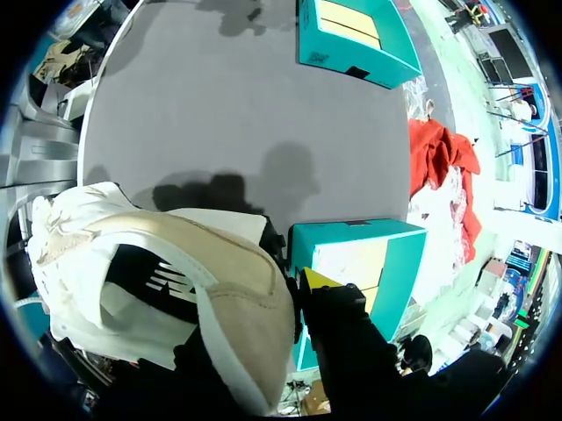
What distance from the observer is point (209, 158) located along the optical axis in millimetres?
366

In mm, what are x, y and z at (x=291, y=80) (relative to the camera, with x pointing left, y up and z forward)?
(-21, 291, 375)

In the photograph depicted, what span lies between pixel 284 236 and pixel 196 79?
0.429 metres

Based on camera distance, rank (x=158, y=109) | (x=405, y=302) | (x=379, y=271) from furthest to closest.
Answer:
1. (x=379, y=271)
2. (x=405, y=302)
3. (x=158, y=109)

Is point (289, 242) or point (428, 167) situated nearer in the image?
point (289, 242)

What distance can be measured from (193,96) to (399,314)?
0.769 m

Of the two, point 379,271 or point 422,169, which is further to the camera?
point 422,169

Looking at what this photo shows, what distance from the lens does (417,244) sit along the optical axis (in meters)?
0.362

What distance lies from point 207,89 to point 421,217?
5.990ft

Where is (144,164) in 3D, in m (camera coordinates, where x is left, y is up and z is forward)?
(0.320, 0.087, 0.336)

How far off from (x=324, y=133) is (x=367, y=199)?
201 millimetres

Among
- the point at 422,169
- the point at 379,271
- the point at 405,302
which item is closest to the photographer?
the point at 405,302

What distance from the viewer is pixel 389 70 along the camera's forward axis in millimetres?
327

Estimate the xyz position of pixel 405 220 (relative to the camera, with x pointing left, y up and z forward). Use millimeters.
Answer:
(-379, -57, 489)

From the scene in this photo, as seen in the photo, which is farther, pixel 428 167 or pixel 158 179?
pixel 428 167

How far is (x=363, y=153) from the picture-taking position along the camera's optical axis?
43.3 centimetres

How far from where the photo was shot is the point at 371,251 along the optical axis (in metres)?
0.463

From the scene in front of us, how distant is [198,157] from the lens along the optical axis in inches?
14.21

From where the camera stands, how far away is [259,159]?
0.387 meters

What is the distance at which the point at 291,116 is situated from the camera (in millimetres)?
387

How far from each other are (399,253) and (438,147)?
1652 mm

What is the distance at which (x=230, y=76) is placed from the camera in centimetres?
34.7

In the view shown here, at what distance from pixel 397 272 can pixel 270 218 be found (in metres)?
0.377
